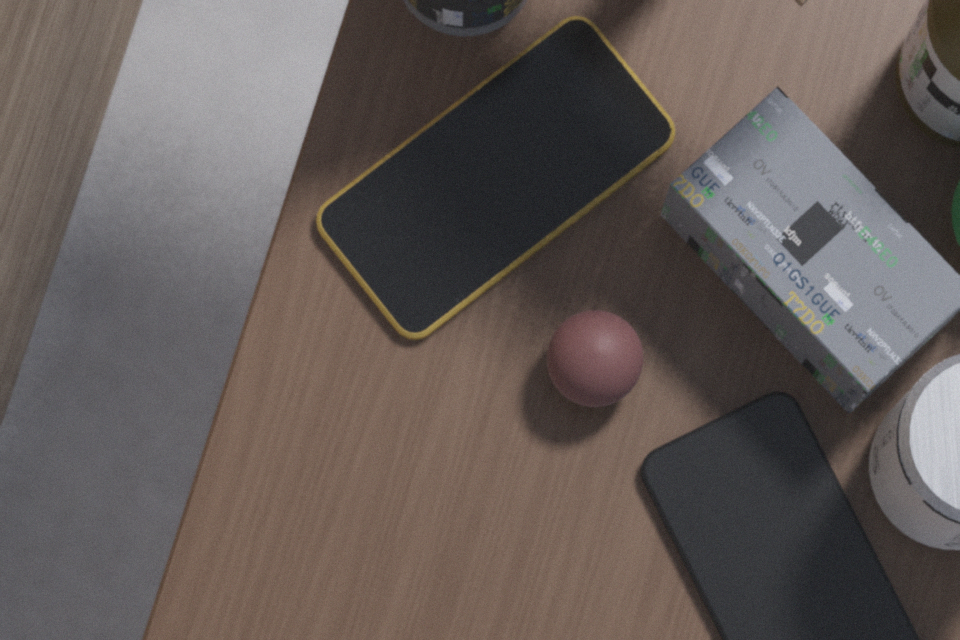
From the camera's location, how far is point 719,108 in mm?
1533

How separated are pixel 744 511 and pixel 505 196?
0.581ft

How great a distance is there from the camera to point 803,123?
146.0cm

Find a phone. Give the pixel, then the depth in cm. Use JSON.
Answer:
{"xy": [495, 177], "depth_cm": 151.9}

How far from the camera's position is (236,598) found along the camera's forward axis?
149.6 centimetres

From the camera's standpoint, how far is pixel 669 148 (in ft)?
5.020

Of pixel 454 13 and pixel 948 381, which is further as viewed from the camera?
pixel 454 13

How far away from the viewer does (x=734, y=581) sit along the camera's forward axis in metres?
1.490

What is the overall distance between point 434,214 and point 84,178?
95.4 cm

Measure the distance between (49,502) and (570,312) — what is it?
95.1cm

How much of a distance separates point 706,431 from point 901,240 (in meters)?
0.126

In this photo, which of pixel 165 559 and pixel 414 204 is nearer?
pixel 414 204

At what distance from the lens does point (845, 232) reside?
145.3cm

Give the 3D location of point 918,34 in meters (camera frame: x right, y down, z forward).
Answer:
(0.190, -0.123, 1.459)

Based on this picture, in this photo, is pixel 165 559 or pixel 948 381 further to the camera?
pixel 165 559

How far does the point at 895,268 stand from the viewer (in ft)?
4.758

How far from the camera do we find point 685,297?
1.519m

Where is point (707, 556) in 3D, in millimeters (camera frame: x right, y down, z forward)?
(101, 105, 1492)
